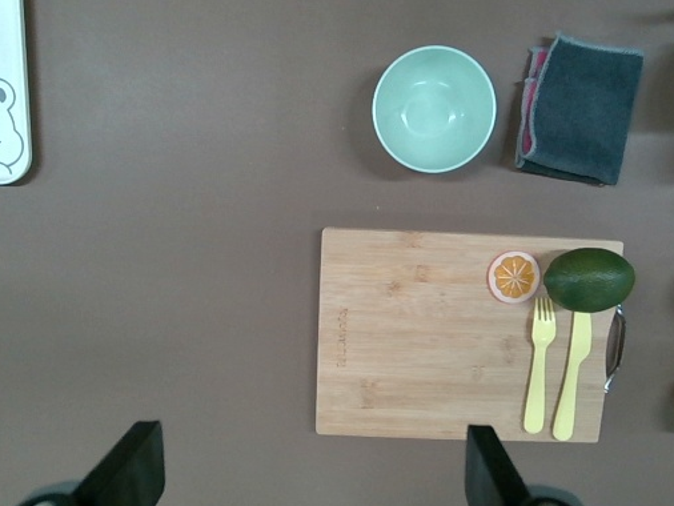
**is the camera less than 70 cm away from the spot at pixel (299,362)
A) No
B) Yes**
B

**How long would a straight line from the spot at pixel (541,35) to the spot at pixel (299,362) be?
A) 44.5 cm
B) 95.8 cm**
A

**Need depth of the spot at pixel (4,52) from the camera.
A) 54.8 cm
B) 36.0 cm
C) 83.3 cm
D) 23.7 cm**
A

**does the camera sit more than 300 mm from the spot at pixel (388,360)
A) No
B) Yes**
B

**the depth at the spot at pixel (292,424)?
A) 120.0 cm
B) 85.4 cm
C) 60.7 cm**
C

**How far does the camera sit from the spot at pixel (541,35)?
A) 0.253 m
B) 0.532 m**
B

